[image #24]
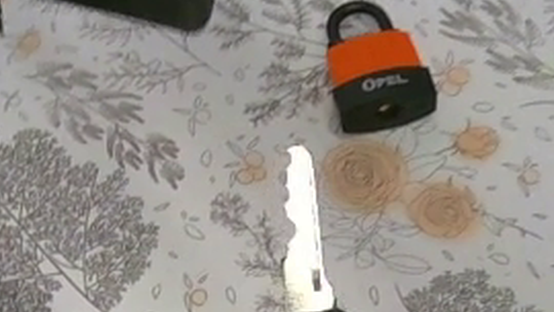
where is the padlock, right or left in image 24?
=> Right.
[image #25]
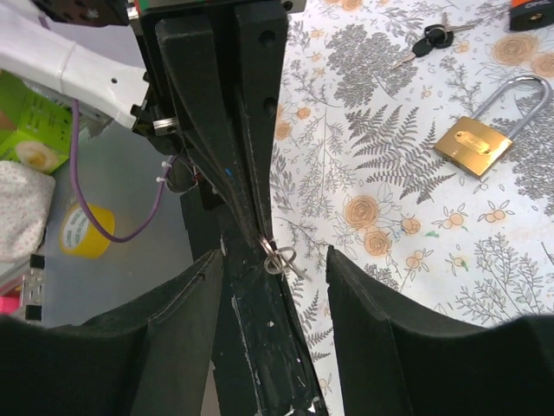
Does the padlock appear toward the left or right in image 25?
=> Right.
